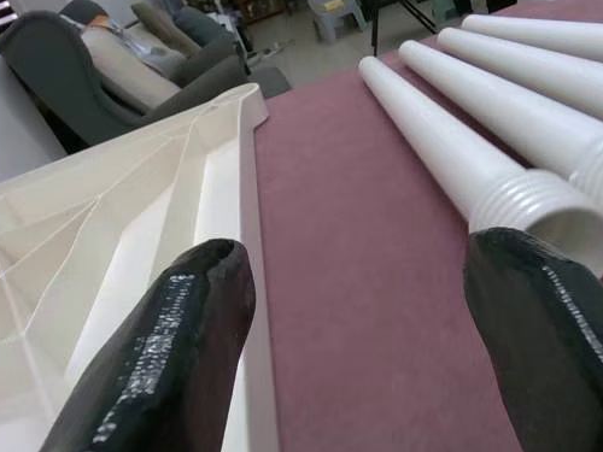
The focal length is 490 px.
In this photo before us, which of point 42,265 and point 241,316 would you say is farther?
point 42,265

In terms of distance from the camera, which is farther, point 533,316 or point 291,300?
point 291,300

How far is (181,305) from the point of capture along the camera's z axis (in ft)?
0.230

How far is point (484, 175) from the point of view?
0.212 metres

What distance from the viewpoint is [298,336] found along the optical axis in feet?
0.701

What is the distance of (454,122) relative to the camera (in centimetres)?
28.3

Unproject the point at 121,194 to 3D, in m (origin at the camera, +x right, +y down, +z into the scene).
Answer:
(-0.146, -0.026, 0.401)

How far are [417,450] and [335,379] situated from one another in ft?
0.144

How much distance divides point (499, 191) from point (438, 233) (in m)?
0.054

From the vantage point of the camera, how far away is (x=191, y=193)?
0.373 metres

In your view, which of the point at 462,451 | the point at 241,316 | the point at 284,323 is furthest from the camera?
the point at 284,323

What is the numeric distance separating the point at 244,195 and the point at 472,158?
145mm

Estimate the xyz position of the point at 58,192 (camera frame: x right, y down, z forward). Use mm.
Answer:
(-242, -34, 494)

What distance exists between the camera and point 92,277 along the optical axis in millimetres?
320

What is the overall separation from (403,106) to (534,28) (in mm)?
142

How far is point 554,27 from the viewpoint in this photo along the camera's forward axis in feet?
1.187

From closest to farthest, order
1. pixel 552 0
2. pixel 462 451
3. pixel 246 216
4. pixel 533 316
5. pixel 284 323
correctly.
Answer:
pixel 533 316 → pixel 462 451 → pixel 284 323 → pixel 246 216 → pixel 552 0

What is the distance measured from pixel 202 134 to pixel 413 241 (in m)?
0.299

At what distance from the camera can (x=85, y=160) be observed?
0.495 m

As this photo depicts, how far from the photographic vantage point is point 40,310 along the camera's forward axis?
0.267 metres

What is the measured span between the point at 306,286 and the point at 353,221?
0.057m

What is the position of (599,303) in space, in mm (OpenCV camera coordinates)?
(40, 10, 64)
